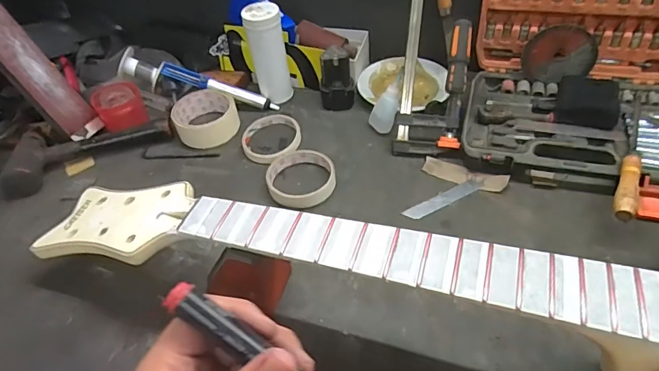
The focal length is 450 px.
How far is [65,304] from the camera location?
1.499ft

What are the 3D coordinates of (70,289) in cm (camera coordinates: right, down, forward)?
(-26.7, 10.8, 46.5)

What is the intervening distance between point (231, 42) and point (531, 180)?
46.4 cm

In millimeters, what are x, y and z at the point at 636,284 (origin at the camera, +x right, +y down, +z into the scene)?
(205, 66, 300)

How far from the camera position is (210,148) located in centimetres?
62.1

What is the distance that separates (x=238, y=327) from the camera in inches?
9.85

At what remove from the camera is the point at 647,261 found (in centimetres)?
44.0

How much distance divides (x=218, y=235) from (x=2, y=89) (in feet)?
1.858

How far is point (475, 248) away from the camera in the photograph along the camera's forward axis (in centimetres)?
33.7

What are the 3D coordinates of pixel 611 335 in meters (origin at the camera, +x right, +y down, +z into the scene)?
(0.176, 0.094, 0.281)

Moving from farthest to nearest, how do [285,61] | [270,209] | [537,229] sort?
[285,61] > [537,229] > [270,209]

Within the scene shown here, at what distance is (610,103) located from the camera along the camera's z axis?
21.34 inches

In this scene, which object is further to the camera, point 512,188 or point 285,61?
point 285,61

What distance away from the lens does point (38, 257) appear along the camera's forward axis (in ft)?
1.520

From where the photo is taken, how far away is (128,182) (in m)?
0.585

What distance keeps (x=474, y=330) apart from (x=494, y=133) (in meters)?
0.268

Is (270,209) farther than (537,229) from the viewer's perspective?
No

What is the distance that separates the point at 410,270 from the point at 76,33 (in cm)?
68.3

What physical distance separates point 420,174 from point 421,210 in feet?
0.195

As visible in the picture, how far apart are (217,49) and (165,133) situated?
16.1 cm

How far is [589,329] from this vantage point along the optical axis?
0.284 metres

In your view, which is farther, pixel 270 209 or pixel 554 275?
pixel 270 209

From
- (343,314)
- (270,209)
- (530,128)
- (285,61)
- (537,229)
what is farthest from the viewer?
(285,61)
